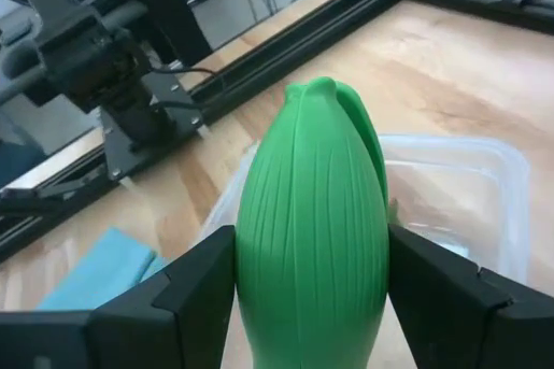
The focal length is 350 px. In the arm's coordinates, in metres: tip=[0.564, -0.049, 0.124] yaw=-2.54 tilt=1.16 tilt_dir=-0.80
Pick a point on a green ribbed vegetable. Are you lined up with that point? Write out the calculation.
Green ribbed vegetable: pixel (312, 252)
Spot straight below the gripper: (310, 236)
Error right in the picture ≈ 0.005 m
Error up in the picture ≈ -0.018 m
Picture right, in the arm's axes = (cos(yaw), sin(yaw)) = (cos(-2.54), sin(-2.54)) = (-0.824, -0.566)
Picture up, in the arm's axes = (-sin(yaw), cos(yaw)) = (0.566, -0.824)
Move = error right * picture right + error up * picture up = 0.005 * (-0.824, -0.566) + (-0.018) * (0.566, -0.824) = (-0.014, 0.012) m
Target = tip + move = (0.564, -0.049) + (-0.014, 0.012) = (0.550, -0.037) m
Length of the move = sqrt((-0.014)^2 + 0.012^2) = 0.018 m
Lined up (within 0.02 m)? 0.018 < 0.02, so yes
